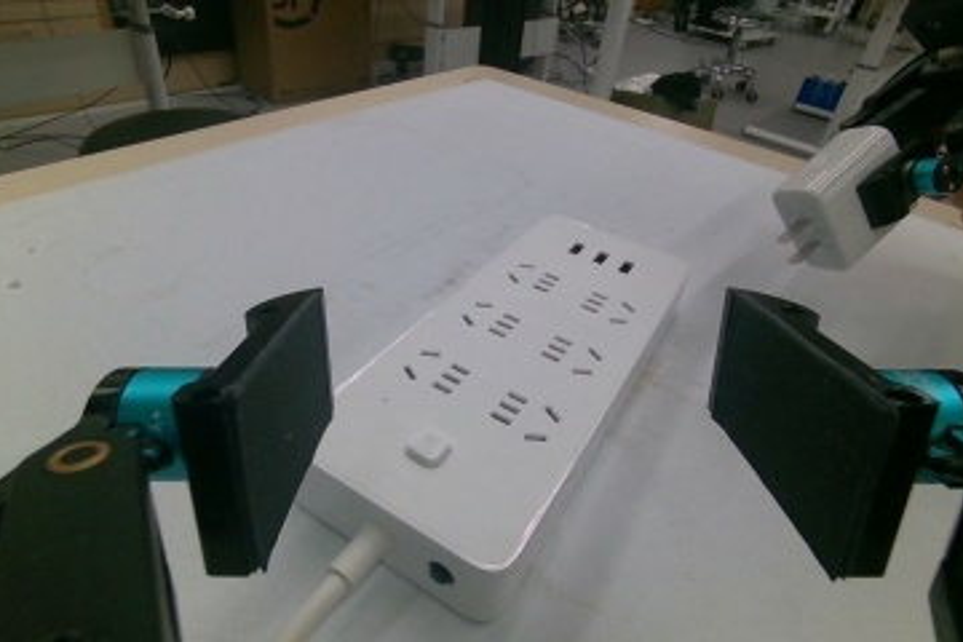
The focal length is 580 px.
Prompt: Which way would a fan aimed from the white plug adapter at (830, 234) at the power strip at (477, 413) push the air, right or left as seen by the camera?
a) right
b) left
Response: b) left

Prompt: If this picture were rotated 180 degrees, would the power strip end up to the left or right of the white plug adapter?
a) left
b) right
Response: b) right

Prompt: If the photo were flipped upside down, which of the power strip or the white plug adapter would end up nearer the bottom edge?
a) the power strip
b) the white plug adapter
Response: b) the white plug adapter

